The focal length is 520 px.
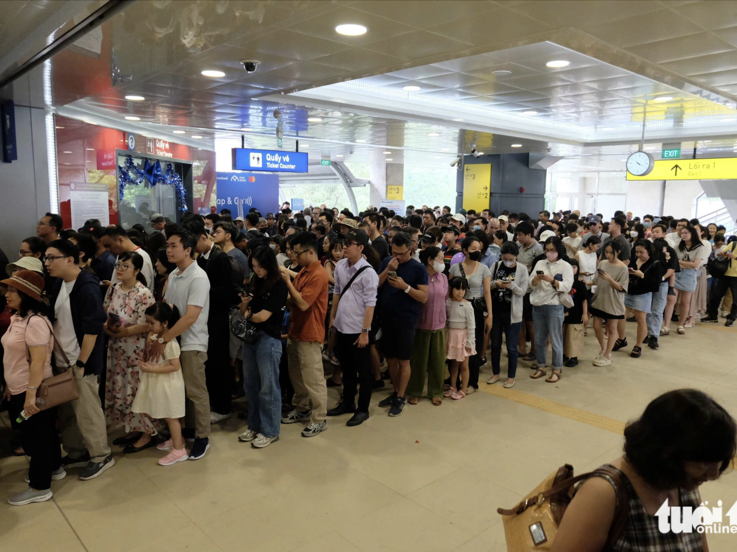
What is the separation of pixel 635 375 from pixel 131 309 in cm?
537

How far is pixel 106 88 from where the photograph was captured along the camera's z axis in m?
6.72

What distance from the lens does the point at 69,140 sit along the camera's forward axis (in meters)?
8.75

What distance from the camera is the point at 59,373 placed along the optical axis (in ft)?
11.4

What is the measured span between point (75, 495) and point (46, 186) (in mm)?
6118

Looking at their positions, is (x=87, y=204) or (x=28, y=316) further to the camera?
(x=87, y=204)

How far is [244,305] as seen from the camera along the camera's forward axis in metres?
4.11

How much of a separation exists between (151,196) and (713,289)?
35.9ft

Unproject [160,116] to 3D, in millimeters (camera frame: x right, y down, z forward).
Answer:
(-3752, -2881, 9532)

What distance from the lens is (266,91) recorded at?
6997mm

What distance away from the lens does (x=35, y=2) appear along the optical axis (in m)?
3.93

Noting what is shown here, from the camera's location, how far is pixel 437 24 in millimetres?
4102

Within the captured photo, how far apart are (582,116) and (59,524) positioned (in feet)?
34.4

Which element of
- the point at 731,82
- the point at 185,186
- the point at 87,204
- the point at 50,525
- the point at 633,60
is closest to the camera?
the point at 50,525

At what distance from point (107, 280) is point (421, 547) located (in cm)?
332

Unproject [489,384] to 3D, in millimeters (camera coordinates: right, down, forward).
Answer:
(1321, 1177, 5651)

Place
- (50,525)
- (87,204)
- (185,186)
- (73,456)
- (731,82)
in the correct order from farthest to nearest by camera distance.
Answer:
(185,186) > (87,204) > (731,82) > (73,456) > (50,525)

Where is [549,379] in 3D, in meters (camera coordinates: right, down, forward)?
(2.02, 1.15, 5.78)

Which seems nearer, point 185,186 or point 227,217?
point 227,217

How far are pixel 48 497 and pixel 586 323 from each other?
5758 mm

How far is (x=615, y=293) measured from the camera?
628 centimetres

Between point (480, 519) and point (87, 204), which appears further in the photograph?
point (87, 204)

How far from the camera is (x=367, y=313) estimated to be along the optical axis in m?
4.45
